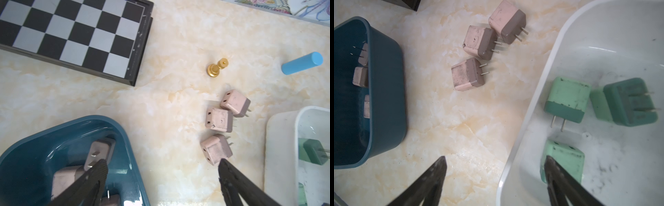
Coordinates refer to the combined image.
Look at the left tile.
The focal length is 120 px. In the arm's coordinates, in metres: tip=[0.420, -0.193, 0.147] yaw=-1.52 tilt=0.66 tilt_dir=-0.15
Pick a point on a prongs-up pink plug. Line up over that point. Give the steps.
Prongs-up pink plug: at (99, 151)
Going straight down, the gripper lands at: (153, 140)
Offset right in the image ≈ -0.081 m
Offset up in the image ≈ -0.007 m
Image right, in the arm's axes = (cos(yaw), sin(yaw)) = (cos(-1.52), sin(-1.52)) = (0.051, -0.999)
Image up, in the arm's axes = (-sin(yaw), cos(yaw)) = (0.999, 0.051)
Move = offset right × image right + offset up × image up = -0.081 × (0.051, -0.999) + (-0.007) × (0.999, 0.051) = (-0.011, 0.081) m
Target = tip + move = (0.420, -0.193) + (-0.011, 0.081) = (0.409, -0.112) m
Length of the move = √((-0.011)² + 0.081²) = 0.082 m
Lined up to begin with (within 0.02 m)? 0.082 ≥ 0.02, so no
